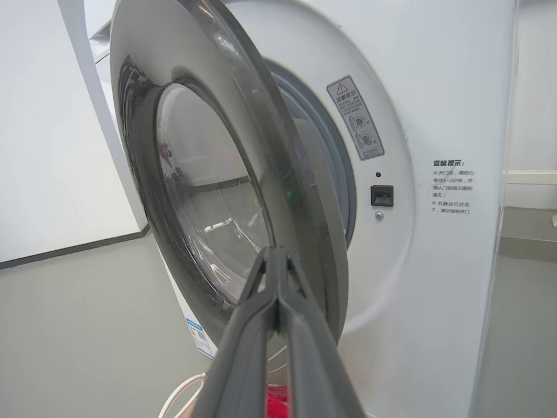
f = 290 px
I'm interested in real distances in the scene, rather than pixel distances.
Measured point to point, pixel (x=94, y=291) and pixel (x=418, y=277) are 1253 millimeters apart.
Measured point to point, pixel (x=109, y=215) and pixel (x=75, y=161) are 319 millimeters apart.
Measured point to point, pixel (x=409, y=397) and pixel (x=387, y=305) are 125 millimeters apart.
